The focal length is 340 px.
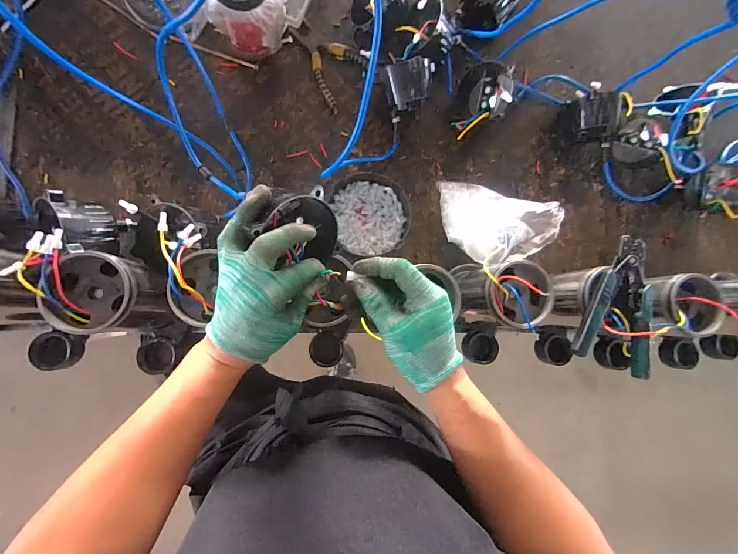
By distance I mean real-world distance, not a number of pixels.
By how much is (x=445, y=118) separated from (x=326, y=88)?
0.23 metres

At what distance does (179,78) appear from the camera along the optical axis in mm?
573

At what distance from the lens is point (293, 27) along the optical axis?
0.61 m

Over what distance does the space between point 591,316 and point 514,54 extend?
0.57 meters

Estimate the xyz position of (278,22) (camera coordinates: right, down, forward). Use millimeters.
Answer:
(-147, -414, 546)

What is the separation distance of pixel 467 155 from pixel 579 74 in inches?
12.41

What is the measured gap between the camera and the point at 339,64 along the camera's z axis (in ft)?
2.06

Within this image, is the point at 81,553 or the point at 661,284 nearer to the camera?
the point at 81,553

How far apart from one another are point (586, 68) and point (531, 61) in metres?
0.11

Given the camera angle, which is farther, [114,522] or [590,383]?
[590,383]

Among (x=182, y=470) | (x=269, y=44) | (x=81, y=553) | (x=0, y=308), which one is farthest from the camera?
(x=269, y=44)

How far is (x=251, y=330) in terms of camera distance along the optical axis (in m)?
0.32

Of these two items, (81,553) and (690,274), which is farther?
(690,274)

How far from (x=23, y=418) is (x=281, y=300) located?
5.659 ft

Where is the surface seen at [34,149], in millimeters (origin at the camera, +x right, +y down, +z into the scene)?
(-530, -202, 533)

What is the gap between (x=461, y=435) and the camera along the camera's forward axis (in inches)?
12.89

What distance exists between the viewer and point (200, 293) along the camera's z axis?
15.59 inches

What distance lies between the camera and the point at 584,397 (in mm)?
1427

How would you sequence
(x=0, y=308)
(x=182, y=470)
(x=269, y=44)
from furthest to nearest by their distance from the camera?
(x=269, y=44), (x=0, y=308), (x=182, y=470)

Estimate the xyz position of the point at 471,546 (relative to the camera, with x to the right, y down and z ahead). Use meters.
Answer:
(0.068, 0.178, 0.222)

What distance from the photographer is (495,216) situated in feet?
1.80

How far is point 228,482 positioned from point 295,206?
0.28 meters

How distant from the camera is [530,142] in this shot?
0.66 meters
